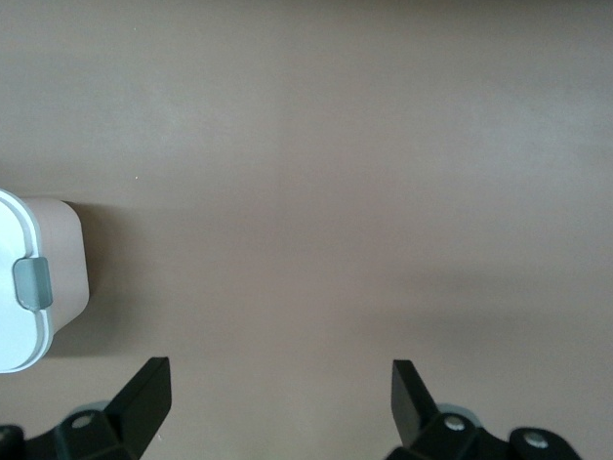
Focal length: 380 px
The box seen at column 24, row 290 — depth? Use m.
roughly 0.462 meters
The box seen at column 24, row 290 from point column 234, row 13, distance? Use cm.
roughly 47.1 centimeters
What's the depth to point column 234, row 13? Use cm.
roughly 55.5 centimeters
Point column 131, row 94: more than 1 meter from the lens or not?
no
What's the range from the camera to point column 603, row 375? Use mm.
roughly 630 millimeters
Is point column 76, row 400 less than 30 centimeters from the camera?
no
